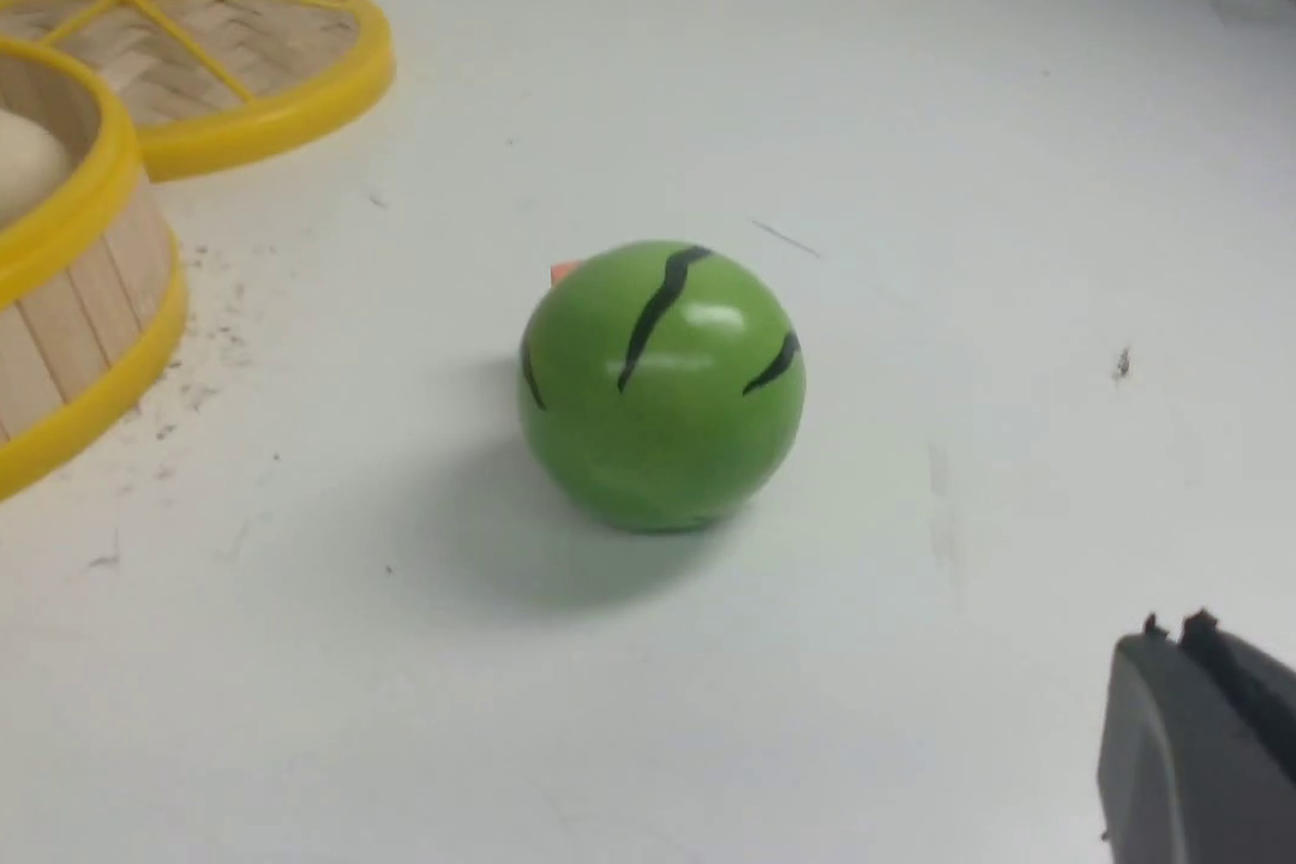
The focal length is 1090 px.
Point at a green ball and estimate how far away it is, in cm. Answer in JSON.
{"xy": [663, 383], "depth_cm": 25.5}
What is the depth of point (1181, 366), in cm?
36.5
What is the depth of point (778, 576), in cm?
28.9
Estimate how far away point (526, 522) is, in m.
0.302
